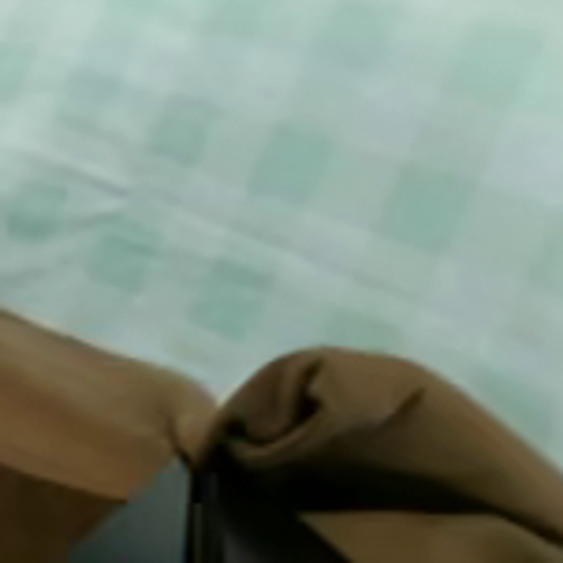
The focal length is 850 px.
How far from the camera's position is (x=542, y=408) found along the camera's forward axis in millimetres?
387

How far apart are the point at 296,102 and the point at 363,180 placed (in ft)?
0.207

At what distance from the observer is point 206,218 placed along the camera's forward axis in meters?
0.477

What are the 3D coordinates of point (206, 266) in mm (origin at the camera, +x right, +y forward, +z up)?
(-41, 471, 8)

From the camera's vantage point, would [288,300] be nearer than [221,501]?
No

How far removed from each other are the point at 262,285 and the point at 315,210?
0.048 meters

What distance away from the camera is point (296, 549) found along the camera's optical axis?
14.1 cm

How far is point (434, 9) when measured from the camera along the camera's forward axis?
0.452 m

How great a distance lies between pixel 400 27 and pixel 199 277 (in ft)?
0.551

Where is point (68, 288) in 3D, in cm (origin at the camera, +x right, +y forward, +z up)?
(-12.8, 50.5, -0.4)

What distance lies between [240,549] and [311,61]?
36.9 centimetres

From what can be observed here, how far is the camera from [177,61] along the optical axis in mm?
510

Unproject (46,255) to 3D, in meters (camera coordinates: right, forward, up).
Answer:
(-0.145, 0.518, 0.016)

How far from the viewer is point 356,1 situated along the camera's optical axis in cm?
47.0

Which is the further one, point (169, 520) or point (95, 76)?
point (95, 76)

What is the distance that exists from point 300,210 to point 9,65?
249 mm

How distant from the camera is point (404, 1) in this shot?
45.9 cm

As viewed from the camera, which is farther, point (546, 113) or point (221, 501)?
point (546, 113)

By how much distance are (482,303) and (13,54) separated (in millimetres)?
358

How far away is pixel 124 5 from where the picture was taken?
537mm

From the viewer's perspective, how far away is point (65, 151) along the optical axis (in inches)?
20.87
